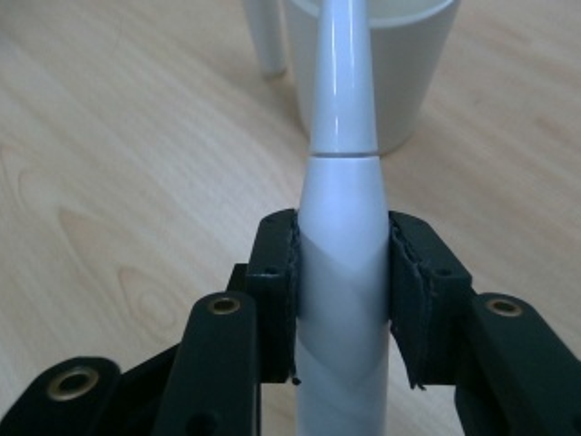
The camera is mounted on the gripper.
Tell me how far into the scene the spot at pixel (x=78, y=317) sits, measured from the camera. Answer in mm. Format: JSON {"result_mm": 205}
How far from the camera would you say the spot at pixel (x=60, y=346) is? Answer in mm. Format: JSON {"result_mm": 200}
If you measured straight from the spot at pixel (x=184, y=138) to the spot at pixel (x=60, y=346) with a ruler, what would you get? Answer in mm. Format: JSON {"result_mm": 131}
Find the distance between the spot at pixel (x=62, y=215) and the camera. Answer in mm. Format: JSON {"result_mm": 232}
The spot at pixel (x=184, y=138) — depth? Answer in mm. Format: JSON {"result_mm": 246}
Along the viewing direction, how far away is the spot at pixel (x=411, y=260)? Answer in mm. Format: JSON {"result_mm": 80}
